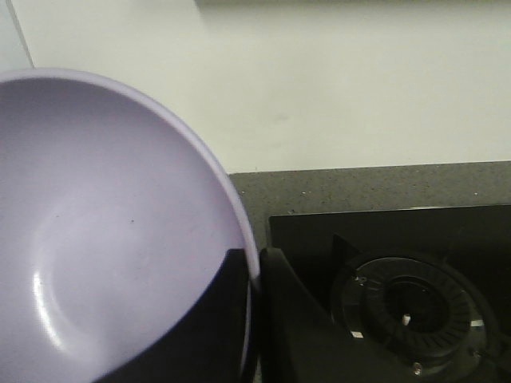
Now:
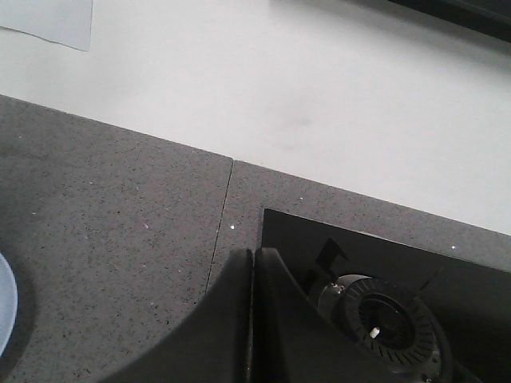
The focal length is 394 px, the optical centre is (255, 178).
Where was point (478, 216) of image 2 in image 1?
[496, 151]
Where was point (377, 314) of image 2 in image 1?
[403, 300]
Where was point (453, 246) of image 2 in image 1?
[475, 193]
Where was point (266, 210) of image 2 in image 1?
[270, 218]
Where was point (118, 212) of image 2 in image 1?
hidden
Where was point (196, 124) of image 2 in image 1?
hidden
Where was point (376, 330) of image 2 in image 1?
[406, 317]
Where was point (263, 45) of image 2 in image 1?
[211, 59]
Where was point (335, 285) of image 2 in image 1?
[356, 277]
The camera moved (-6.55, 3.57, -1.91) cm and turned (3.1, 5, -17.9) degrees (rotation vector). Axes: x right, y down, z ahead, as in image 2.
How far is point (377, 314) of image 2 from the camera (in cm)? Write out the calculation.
In image 1: (403, 300)
Lens distortion: small
Without the rotation = (403, 300) rotated by (-3.1, -5, 17.9) degrees = (321, 355)
Parallax in x = 321 - 377 = -56 px
Pixels from centre = 321 - 255 = 66 px
Depth = (focal length × move right - pixels from centre × move ahead) / parallax = (394 × (-6.55) - 66 × (-1.91)) / (-56) = (-2580.7 - (-126.06)) / (-56) = -2454.64 / (-56) = 43.8 cm
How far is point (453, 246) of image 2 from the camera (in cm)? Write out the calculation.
In image 1: (475, 193)
Lens distortion: small
Without the rotation = (475, 193) rotated by (-3.1, -5, 17.9) degrees = (416, 273)
Parallax in x = 416 - 453 = -37 px
Pixels from centre = 416 - 255 = 161 px
Depth = (focal length × move right - pixels from centre × move ahead) / parallax = (394 × (-6.55) - 161 × (-1.91)) / (-37) = (-2580.7 - (-307.51)) / (-37) = -2273.19 / (-37) = 61.4 cm
